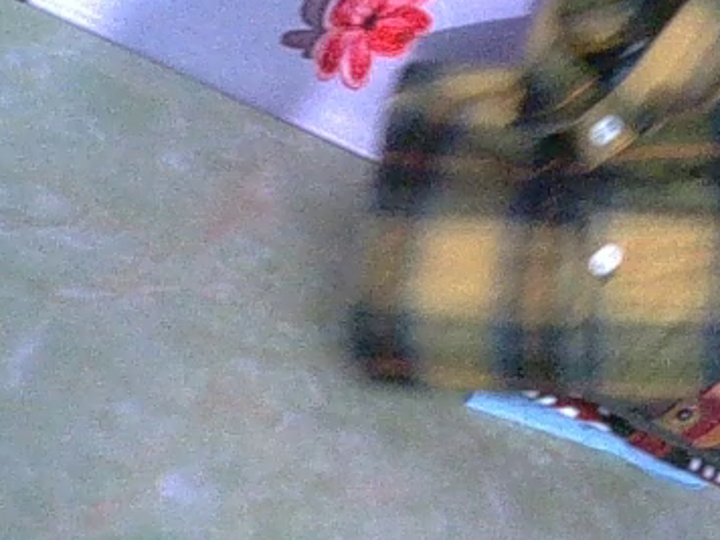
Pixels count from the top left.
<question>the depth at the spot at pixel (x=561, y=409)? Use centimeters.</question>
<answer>58.7</answer>
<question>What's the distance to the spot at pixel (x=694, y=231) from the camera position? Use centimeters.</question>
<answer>37.5</answer>
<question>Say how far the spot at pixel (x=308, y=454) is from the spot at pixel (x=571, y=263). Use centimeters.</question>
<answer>19.2</answer>
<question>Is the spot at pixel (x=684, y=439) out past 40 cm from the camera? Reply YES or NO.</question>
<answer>YES</answer>
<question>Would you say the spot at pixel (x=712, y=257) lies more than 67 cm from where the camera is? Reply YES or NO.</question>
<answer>NO</answer>
